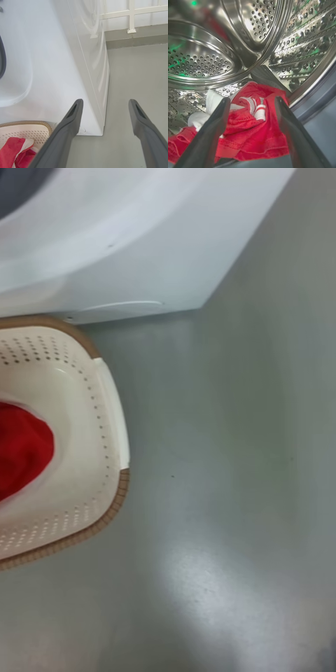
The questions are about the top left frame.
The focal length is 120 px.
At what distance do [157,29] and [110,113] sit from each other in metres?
0.927

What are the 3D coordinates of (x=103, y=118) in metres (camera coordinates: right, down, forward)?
(0.075, 0.140, 0.443)

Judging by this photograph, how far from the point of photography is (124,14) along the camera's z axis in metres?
0.977

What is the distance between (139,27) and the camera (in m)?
1.094

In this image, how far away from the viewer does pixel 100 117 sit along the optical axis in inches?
15.67

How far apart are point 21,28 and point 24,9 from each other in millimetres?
38

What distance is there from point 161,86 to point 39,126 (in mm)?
606

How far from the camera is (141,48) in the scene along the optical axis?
916 millimetres

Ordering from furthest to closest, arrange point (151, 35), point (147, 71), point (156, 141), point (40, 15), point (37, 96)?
point (151, 35), point (147, 71), point (37, 96), point (40, 15), point (156, 141)

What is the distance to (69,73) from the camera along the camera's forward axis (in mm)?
245

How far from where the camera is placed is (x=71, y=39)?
21.7 centimetres

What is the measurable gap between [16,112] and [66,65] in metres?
0.294

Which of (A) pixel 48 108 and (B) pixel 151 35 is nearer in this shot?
(A) pixel 48 108

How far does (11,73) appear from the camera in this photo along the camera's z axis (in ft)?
1.027

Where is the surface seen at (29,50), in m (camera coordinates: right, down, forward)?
(-0.099, -0.061, 0.231)

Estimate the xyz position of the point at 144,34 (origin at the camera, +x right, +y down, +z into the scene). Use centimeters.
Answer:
(51.2, -42.8, 94.0)

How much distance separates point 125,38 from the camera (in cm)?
96.7

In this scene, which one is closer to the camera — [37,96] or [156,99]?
[37,96]

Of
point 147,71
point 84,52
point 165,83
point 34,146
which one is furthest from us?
point 147,71

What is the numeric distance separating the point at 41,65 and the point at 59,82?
0.050m

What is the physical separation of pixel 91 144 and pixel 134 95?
321mm

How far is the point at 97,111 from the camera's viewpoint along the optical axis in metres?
0.363

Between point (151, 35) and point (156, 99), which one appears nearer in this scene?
point (156, 99)
